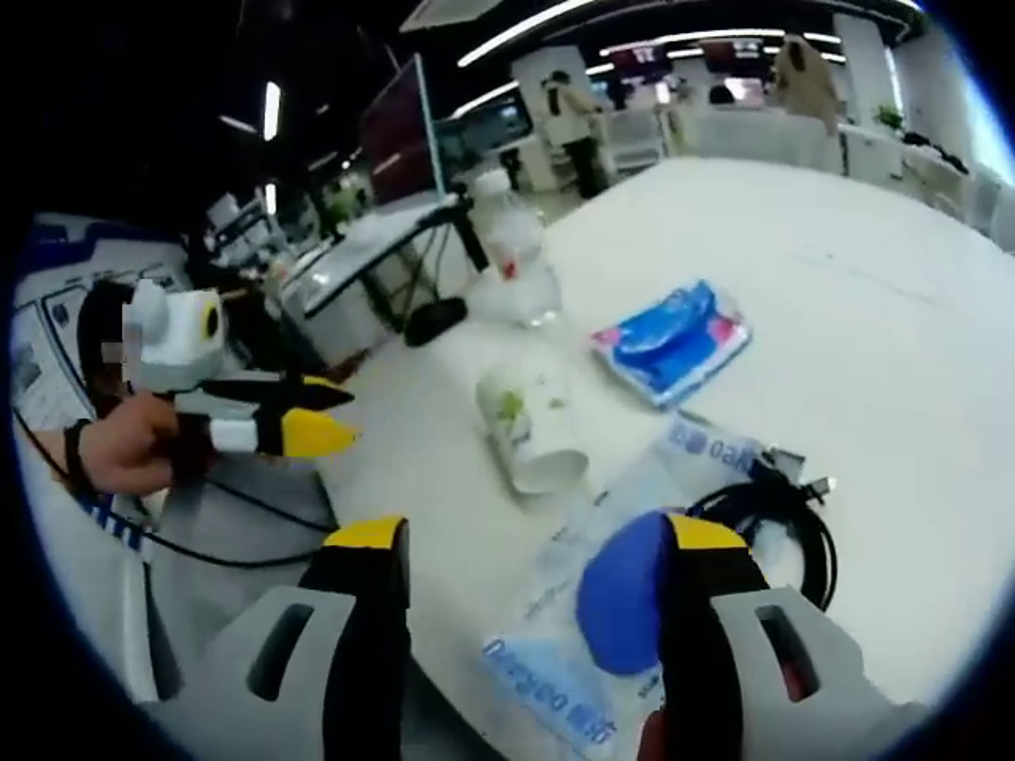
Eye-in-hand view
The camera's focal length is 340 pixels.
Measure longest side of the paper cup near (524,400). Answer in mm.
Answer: 90 millimetres.
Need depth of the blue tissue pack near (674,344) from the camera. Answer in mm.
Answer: 262 millimetres.
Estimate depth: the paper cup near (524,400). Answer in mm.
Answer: 217 millimetres.
